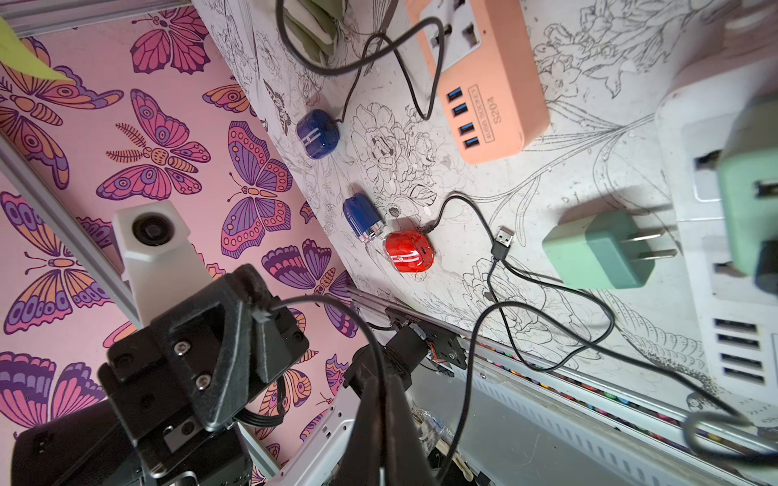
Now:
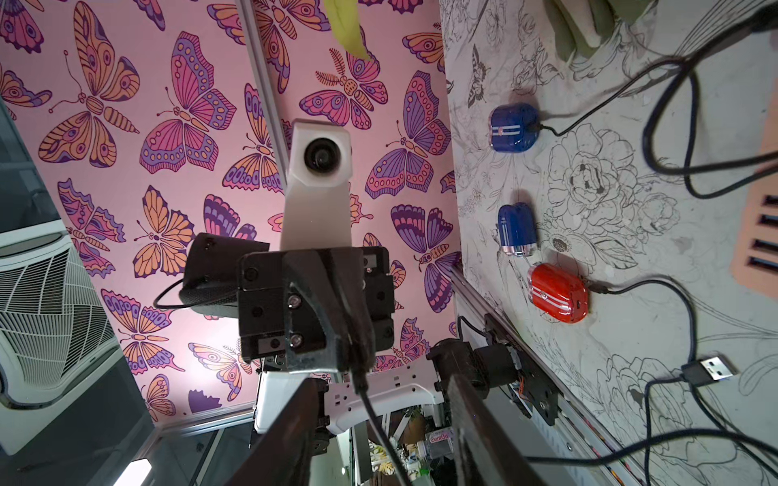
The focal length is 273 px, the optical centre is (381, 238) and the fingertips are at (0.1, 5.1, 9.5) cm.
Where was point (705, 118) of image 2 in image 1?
[408, 68]
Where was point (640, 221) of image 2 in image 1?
[421, 161]
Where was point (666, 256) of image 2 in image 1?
[445, 177]
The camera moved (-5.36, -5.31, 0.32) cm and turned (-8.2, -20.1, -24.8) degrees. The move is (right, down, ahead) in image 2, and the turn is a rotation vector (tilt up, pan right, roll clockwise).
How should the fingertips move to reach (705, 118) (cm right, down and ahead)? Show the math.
In image 1: (408, 68)
Lens distortion: small, but non-square pixels can throw off triangulation
Depth ≈ 17.6 cm
Right of the camera ≈ 20.9 cm
Down from the camera ≈ -7.2 cm
From the fingertips = (right, down, depth) - fingertips = (20.9, -7.2, 17.6) - (0.1, 5.1, 9.5) = (20.8, -12.3, 8.1) cm
Between the fingers? no
